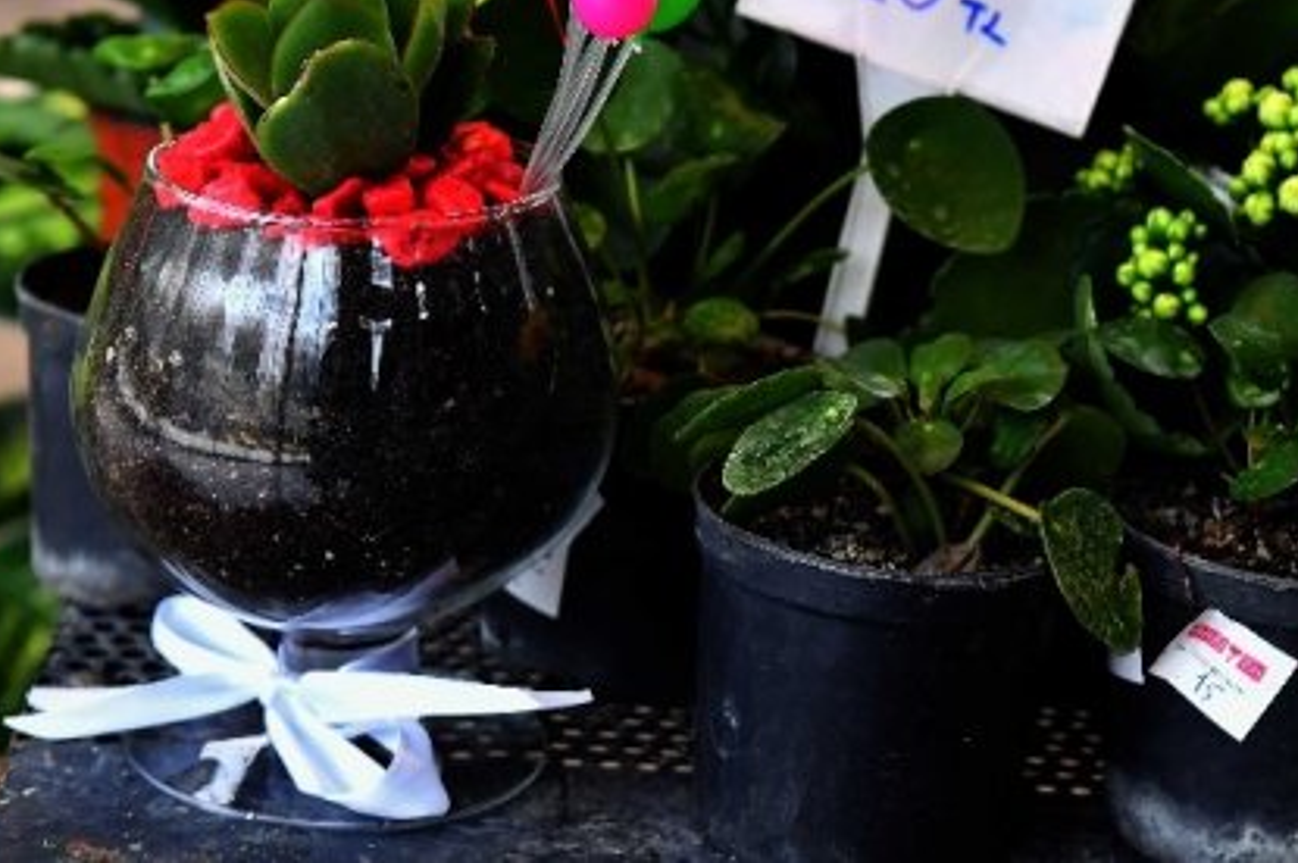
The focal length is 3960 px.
how long the white ribbon bow is?
around 0.151m

Now find how far the white ribbon bow at x=286, y=714 is from the black plastic flower pot at x=54, y=458.
around 0.160m

The wine glass shaped vase at x=342, y=439 — how wide is it in reality?
around 0.137m

